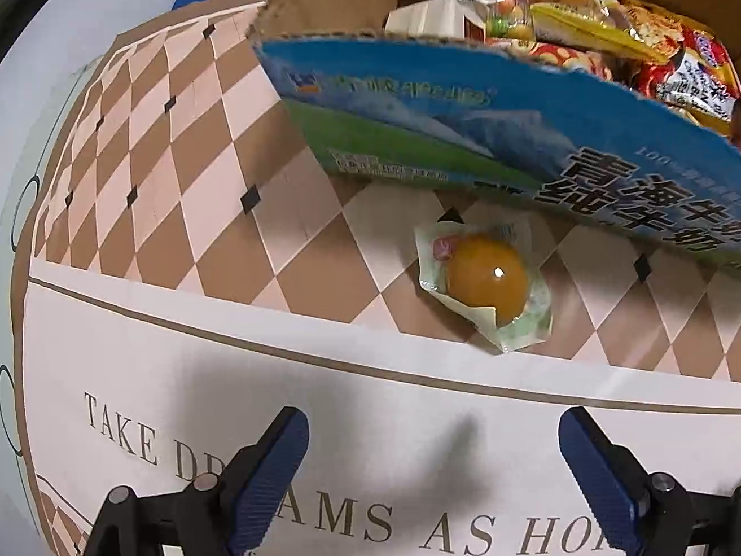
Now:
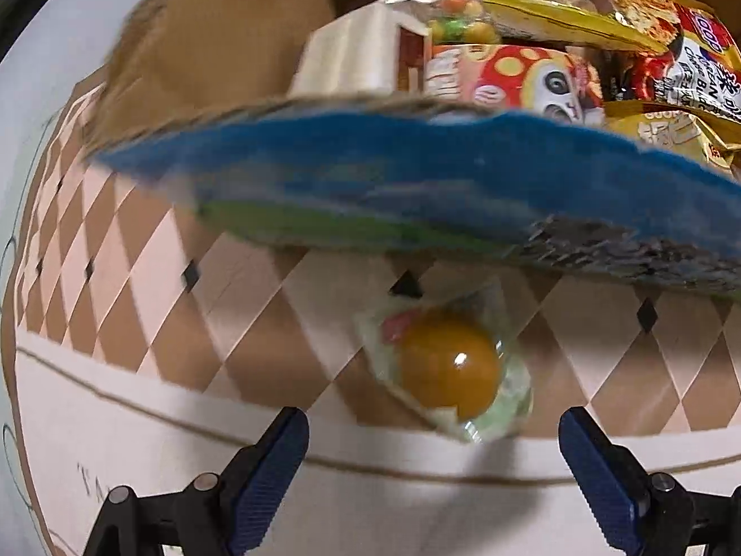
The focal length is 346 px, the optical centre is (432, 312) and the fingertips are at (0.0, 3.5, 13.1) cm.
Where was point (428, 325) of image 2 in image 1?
[473, 243]
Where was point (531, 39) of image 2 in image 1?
[561, 43]
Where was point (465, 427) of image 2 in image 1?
[497, 333]
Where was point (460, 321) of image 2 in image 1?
[498, 243]
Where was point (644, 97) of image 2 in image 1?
[647, 95]
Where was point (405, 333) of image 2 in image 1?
[453, 250]
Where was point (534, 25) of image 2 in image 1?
[565, 32]
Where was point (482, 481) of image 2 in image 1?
[505, 393]
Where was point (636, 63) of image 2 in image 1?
[642, 70]
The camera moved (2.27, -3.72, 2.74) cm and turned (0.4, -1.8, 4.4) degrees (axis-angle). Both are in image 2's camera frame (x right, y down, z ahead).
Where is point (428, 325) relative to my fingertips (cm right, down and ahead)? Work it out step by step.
In image 1: (473, 243)
Lens distortion: small
With the camera's turn undone = (473, 243) rotated by (-0.4, 1.8, -4.4) degrees = (479, 242)
Parallax in y = 242 - 325 = -83 px
Pixels from centre = 242 - 312 = -70 px
Depth = (focal length * move down - pixels from centre * move ahead) / parallax = (346 * (-3.72) - (-70) * 2.74) / (-83) = (-1287.12 - (-191.8)) / (-83) = -1095.32 / (-83) = 13.2 cm
Right of the camera = (x - centre x) * depth / focal length = (428 - 432) * 13.2 / 346 = -0.2 cm
Down from the camera = (y - centre y) * depth / focal length = (325 - 312) * 13.2 / 346 = 0.5 cm
Offset = (right, down, depth) - fingertips = (-0.2, 0.5, 13.2) - (0.0, 3.5, 13.1) = (-0.2, -3.0, 0.1) cm
If I closed now, would that point be between the fingertips? no
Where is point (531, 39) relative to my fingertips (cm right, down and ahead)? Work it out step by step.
In image 1: (561, 43)
Lens distortion: too large to triangulate
Depth by eye ≈ 13.3 cm
Right of the camera ≈ 5.1 cm
Down from the camera ≈ -14.2 cm
Offset = (right, down, depth) - fingertips = (5.1, -14.2, 13.3) - (0.0, 3.5, 13.1) = (5.1, -17.7, 0.2) cm
If I closed now, would that point be between the fingertips? no
